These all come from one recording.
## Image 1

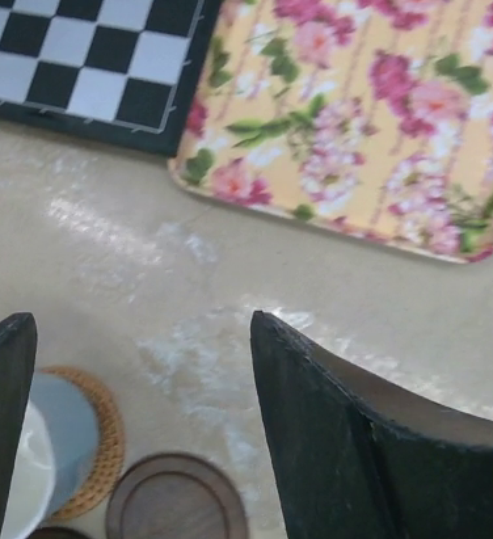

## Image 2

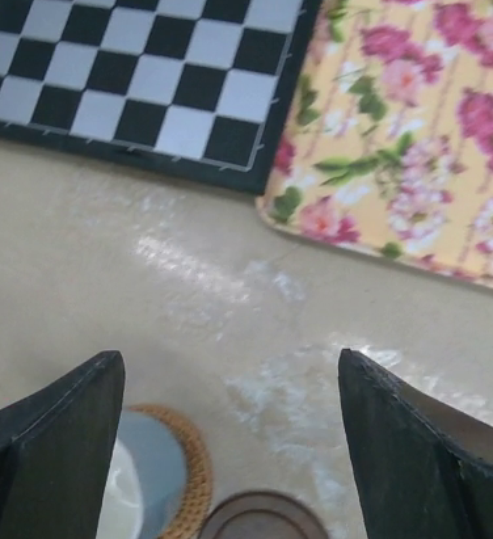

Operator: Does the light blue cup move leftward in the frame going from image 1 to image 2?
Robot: no
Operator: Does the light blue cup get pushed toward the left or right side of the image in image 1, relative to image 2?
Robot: left
